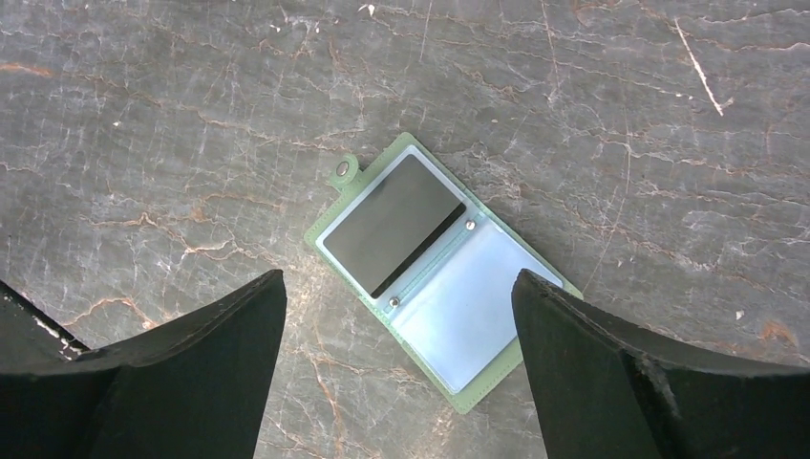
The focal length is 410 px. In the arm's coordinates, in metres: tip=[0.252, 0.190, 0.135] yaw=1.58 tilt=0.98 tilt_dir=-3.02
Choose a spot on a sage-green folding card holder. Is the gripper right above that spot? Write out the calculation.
Sage-green folding card holder: pixel (439, 301)
Going straight down, the gripper lands at: (431, 272)
Error right in the picture ≈ 0.005 m
Error up in the picture ≈ -0.018 m
Picture right, in the arm's axes = (cos(yaw), sin(yaw)) = (cos(1.58), sin(1.58)) = (-0.009, 1.000)
Picture up, in the arm's axes = (-sin(yaw), cos(yaw)) = (-1.000, -0.009)
Move = error right × picture right + error up × picture up = 0.005 × (-0.009, 1.000) + (-0.018) × (-1.000, -0.009) = (0.018, 0.005) m
Target = tip + move = (0.252, 0.190) + (0.018, 0.005) = (0.270, 0.195) m
Distance to move = √(0.018² + 0.005²) = 0.019 m
Lined up (within 0.02 m)? 0.019 < 0.02, so yes
